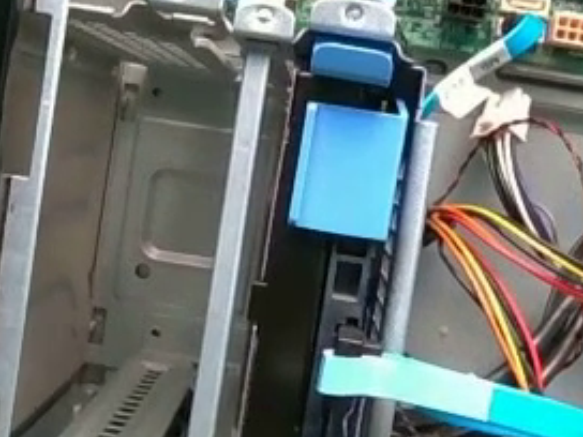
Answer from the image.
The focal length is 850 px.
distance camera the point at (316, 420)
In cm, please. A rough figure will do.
18cm
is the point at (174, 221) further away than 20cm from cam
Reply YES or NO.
YES
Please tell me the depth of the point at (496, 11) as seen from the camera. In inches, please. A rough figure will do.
12in
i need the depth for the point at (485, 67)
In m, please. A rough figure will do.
0.26m
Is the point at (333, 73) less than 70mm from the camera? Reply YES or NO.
NO
